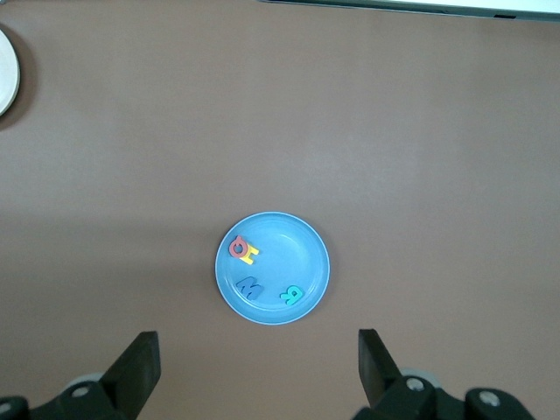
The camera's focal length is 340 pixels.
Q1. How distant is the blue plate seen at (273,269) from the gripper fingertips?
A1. about 44.3 cm

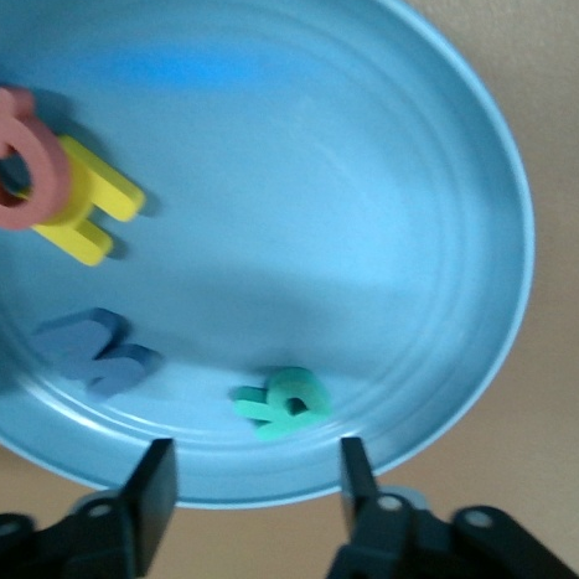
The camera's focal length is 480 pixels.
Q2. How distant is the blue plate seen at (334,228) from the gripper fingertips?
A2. about 8.2 cm

